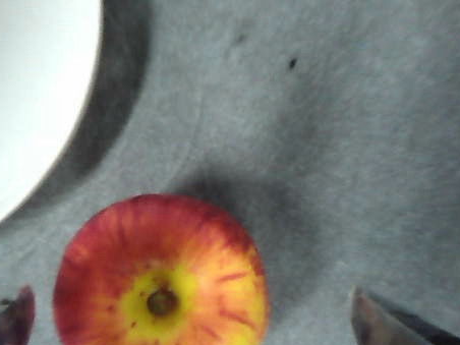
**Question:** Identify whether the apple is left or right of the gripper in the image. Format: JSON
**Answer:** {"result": "left"}

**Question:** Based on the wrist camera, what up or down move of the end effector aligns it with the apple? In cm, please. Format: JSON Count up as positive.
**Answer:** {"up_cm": -0.3}

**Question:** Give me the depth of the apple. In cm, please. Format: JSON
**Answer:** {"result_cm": 13.8}

